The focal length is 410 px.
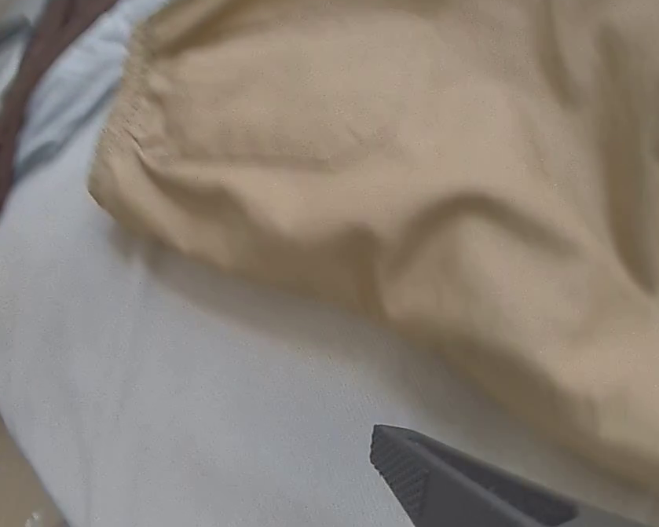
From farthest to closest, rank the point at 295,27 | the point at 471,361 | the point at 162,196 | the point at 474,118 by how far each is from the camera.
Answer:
the point at 295,27 → the point at 162,196 → the point at 474,118 → the point at 471,361

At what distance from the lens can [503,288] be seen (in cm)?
13.1

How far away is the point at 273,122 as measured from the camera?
187 millimetres

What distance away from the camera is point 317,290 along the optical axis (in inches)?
6.83

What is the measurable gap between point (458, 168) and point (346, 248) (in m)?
0.05

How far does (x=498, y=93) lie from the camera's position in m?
0.20

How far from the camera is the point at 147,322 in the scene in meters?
0.23

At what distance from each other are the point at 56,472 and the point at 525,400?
0.27 meters

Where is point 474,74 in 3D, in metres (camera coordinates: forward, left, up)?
(0.205, -0.080, 0.094)

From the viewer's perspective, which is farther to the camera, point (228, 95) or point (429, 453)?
point (228, 95)

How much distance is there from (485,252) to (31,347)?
1.066 feet

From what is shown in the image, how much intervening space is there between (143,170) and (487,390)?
205 mm

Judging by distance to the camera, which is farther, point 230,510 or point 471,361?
point 230,510

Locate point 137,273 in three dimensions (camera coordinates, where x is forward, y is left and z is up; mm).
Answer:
(248, 124, -8)

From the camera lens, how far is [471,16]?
0.696 ft

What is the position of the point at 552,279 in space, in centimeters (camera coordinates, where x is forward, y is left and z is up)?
(13.0, -7.1, -0.6)

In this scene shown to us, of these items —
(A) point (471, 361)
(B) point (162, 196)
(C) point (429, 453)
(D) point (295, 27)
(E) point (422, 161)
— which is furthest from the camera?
(D) point (295, 27)

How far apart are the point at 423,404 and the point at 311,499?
59mm

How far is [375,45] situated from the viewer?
214mm

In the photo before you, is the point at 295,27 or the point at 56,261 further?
the point at 56,261

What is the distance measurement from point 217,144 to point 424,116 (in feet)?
0.33

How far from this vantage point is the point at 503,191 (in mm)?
140

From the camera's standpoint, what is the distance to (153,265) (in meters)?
0.24
